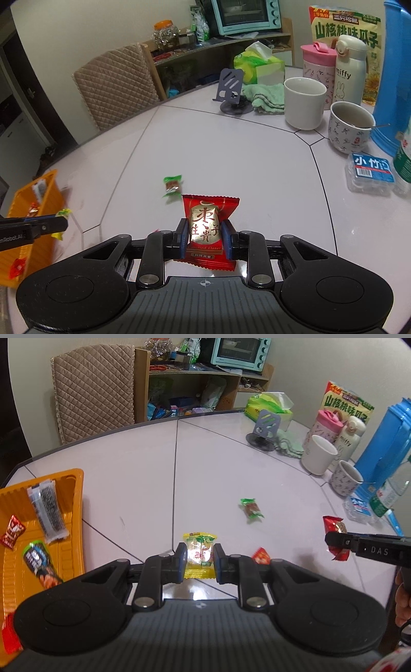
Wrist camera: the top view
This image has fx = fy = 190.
Input: How far is the red packet located at column 207, row 231 from me, looking through this camera, in centimetres? Leave out the unit.
Output: 12.9
Input: How far is the phone stand located at column 231, row 90 from me, looking through this camera, in centimetres? Leave out the unit.
Output: 38.8
Input: How far is point column 180, row 66 from me, looking through this camera, in centimetres? Leave out the unit.
Output: 118.5
Input: How far is point column 186, row 149 from me, looking through this camera, in centimetres? Leave out the unit.
Output: 37.7
Input: How far is point column 150, row 79 from me, looking through this camera, in centimetres? Leave out the unit.
Output: 96.9
Input: How far is point column 185, row 163 from me, looking through this camera, in centimetres? Leave out the unit.
Output: 35.0
Input: distance from camera to point column 82, row 168, in centimetres? Leave out the unit.
Output: 42.9
